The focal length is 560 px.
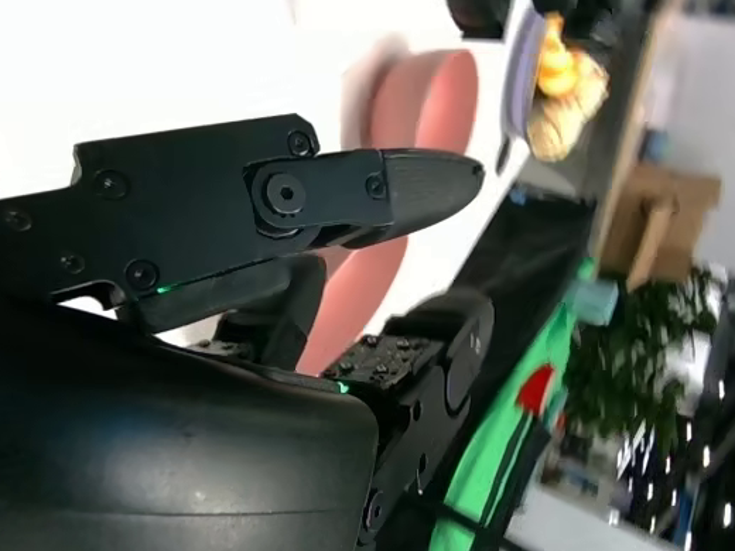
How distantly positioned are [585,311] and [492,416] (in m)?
0.278

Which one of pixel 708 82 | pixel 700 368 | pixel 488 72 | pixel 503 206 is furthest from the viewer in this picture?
pixel 700 368

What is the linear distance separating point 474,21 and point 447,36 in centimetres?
24.1

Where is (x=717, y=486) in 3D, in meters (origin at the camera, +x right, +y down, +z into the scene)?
(2.584, 1.561, 3.953)

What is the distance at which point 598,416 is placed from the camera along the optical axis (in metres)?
3.021

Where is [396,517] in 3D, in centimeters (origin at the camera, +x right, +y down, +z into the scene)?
(4.8, 39.7, 90.3)

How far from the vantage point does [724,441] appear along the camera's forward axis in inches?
151.61

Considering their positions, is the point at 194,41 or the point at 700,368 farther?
the point at 700,368

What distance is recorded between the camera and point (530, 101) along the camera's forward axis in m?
0.657

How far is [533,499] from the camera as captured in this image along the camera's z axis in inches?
73.16

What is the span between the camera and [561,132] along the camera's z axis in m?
0.676

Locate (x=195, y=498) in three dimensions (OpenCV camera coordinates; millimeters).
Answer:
(-20, 25, 64)

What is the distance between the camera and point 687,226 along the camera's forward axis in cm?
168.8

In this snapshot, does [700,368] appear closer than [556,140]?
No

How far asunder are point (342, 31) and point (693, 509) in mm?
4754

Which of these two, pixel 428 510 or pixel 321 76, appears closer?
pixel 321 76

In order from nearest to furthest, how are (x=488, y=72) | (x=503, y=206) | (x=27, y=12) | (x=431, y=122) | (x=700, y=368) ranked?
(x=27, y=12) < (x=431, y=122) < (x=488, y=72) < (x=503, y=206) < (x=700, y=368)

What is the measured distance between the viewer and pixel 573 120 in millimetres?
684

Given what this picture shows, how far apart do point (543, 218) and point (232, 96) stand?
85.9 centimetres

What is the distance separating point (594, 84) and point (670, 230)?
1229mm

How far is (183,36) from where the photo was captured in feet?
0.883

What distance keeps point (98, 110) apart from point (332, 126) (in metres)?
0.190

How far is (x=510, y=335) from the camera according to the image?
0.984 m
